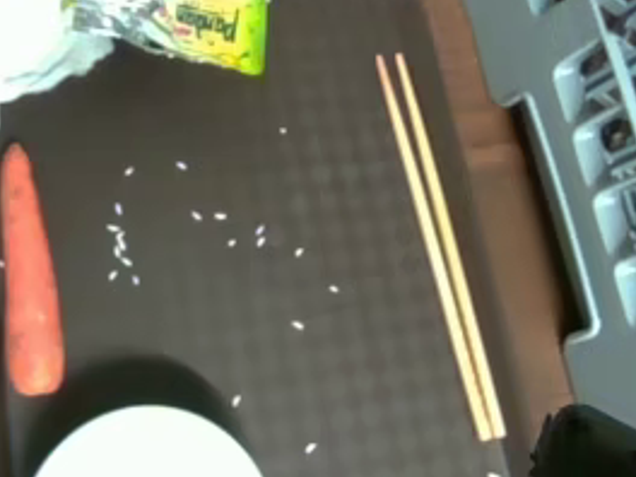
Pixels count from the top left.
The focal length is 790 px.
The camera is separated from the surface at (343, 437) by 451 mm.
Relative to the camera, the surface at (244, 287) sits at a depth of 449 mm.
The z-distance from the camera to the surface at (369, 145) is 498 mm.
